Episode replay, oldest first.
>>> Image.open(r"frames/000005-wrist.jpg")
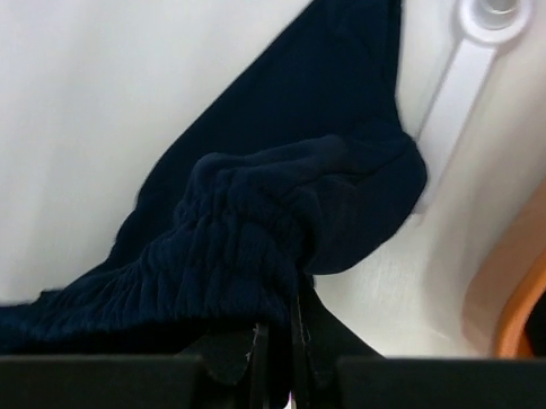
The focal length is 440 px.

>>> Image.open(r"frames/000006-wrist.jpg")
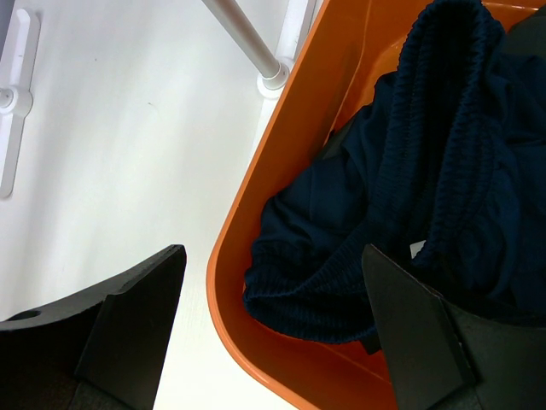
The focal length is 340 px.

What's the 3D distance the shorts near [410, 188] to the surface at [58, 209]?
Straight line: 55.6 centimeters.
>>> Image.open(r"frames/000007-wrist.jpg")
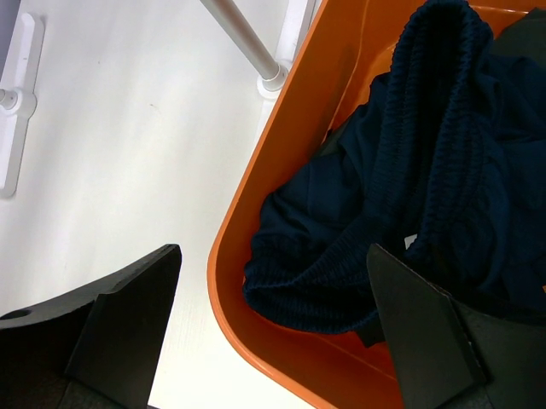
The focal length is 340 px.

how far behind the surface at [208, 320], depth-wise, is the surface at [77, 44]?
18.4 centimeters farther.
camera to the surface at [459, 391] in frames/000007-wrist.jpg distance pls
It's 7.7 centimeters away.
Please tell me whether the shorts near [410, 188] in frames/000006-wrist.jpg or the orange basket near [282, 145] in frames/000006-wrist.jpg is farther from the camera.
The orange basket lies farther out.
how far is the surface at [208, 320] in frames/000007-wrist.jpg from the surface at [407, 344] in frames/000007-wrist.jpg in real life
The distance is about 36.5 centimeters.
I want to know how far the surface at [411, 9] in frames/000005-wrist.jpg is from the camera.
Around 39.3 centimeters.
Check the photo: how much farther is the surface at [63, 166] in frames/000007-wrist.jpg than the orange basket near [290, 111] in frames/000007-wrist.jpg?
I'd say 29.7 centimeters.
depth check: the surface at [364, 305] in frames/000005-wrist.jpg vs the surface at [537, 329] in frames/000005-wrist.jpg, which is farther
The surface at [364, 305] in frames/000005-wrist.jpg is more distant.
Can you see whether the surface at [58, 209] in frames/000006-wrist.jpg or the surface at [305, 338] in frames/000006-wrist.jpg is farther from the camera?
The surface at [58, 209] in frames/000006-wrist.jpg, I'd say.
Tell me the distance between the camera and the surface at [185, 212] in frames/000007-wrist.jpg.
Around 47.3 centimeters.
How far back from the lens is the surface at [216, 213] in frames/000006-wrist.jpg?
Roughly 44.8 centimeters from the viewpoint.
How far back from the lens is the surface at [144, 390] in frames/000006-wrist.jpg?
10.5 centimeters, roughly.
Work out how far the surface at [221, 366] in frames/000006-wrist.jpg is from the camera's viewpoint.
Maybe 41.1 centimeters.
